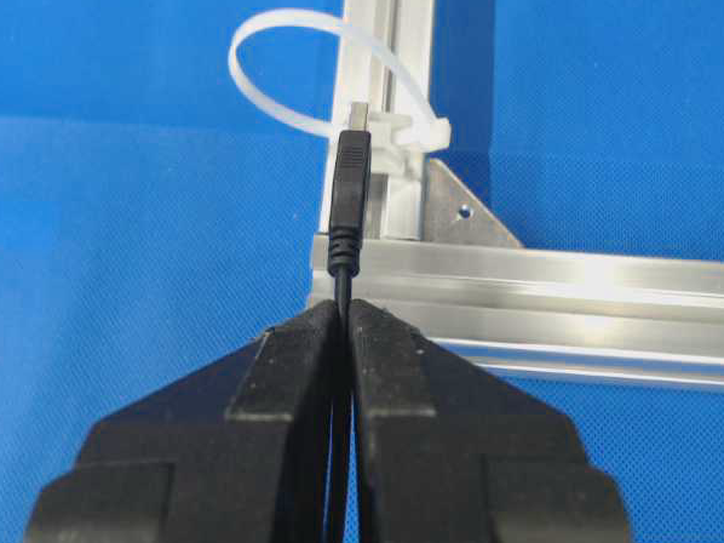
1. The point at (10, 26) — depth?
28.4 centimetres
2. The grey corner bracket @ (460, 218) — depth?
22.6 centimetres
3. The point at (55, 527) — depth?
6.5 centimetres
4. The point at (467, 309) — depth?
21.2 centimetres
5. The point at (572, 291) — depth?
21.4 centimetres
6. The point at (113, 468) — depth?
7.2 centimetres
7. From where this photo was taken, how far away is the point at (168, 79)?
27.5 centimetres
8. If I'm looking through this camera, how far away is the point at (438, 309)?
21.2 centimetres
